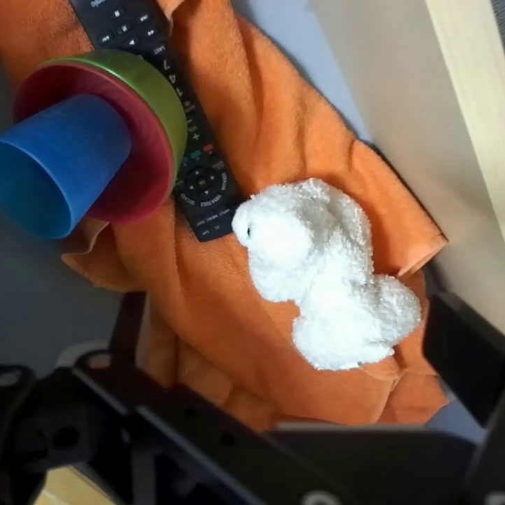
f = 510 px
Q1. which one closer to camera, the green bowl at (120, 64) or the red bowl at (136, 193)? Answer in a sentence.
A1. Of the green bowl at (120, 64) and the red bowl at (136, 193), the shallower in depth is the green bowl.

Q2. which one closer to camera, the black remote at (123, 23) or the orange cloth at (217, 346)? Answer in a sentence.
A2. Of the black remote at (123, 23) and the orange cloth at (217, 346), the shallower in depth is the black remote.

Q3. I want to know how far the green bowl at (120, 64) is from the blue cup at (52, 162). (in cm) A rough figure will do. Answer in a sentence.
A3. The straight-line distance between the green bowl at (120, 64) and the blue cup at (52, 162) is 7 centimeters.

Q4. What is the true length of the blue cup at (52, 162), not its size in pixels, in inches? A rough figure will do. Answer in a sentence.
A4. The length of the blue cup at (52, 162) is about 4 inches.

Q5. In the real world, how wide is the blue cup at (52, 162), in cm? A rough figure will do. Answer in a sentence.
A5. The span of the blue cup at (52, 162) from edge to edge is 6 centimeters.

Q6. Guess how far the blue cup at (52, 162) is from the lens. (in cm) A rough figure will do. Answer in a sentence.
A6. The range from the camera to the blue cup at (52, 162) is 30 centimeters.

